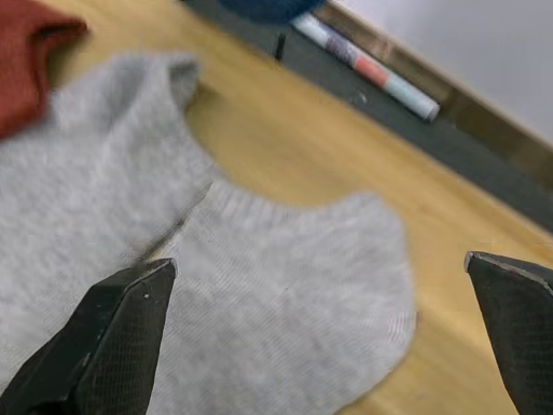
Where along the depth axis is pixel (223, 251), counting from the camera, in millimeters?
164 mm
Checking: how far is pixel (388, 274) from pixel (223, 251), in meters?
0.064 m
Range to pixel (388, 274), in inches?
6.3 in
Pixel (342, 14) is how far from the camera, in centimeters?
102.4 cm
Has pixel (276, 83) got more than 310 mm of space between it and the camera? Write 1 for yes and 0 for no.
0
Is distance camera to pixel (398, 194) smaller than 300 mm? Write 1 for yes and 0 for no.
1
